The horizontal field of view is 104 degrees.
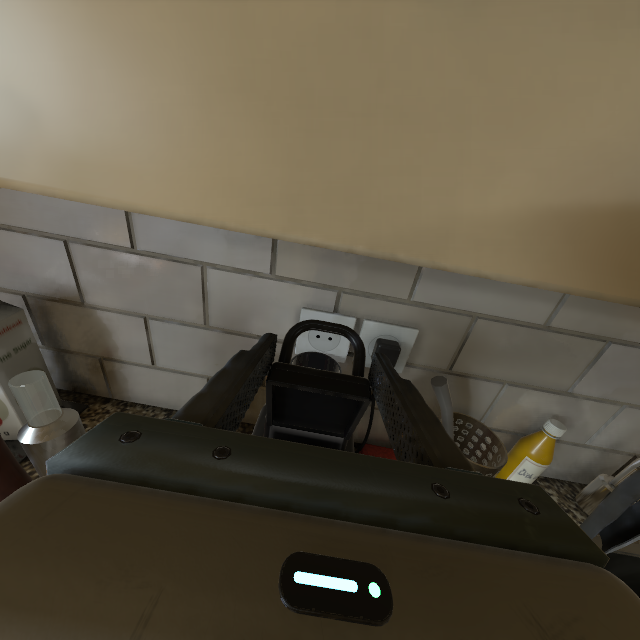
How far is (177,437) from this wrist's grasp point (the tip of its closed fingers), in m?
0.145

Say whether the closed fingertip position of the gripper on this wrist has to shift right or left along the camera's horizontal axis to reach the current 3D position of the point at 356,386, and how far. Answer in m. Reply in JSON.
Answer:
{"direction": "right", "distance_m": 0.023}

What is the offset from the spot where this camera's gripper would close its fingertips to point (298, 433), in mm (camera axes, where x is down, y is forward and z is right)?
(85, 45, -25)

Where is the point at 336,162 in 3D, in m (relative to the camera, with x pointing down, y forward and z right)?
(-0.022, 0.034, 0.002)

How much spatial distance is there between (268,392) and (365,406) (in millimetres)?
72

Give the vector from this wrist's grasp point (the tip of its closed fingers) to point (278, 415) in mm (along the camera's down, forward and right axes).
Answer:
(56, 17, -40)

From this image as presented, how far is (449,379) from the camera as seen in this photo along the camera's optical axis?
0.411 m

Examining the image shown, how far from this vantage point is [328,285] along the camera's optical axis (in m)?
0.357

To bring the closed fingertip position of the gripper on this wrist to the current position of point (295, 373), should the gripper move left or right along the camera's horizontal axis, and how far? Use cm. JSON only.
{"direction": "left", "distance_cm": 2.0}

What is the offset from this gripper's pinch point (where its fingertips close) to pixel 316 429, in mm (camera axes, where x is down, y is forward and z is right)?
(74, 29, -6)

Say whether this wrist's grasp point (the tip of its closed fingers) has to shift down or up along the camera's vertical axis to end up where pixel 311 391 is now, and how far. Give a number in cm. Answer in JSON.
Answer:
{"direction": "down", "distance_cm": 2.0}

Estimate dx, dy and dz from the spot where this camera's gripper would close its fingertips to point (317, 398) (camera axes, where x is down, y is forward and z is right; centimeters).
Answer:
(3.2, -1.1, -0.5)

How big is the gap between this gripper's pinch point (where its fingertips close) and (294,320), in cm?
18.4

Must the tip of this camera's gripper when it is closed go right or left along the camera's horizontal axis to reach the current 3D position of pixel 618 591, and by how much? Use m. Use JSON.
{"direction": "right", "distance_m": 0.056}

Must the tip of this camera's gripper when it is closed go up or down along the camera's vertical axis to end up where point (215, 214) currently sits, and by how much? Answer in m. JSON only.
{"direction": "up", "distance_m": 0.047}

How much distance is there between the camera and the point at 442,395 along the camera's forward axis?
1.118ft

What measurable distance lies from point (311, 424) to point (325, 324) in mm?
96

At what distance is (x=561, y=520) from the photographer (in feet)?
0.207

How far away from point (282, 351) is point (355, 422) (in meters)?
0.081

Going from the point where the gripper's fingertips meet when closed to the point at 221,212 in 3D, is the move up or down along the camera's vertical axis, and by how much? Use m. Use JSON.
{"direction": "up", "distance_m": 0.047}
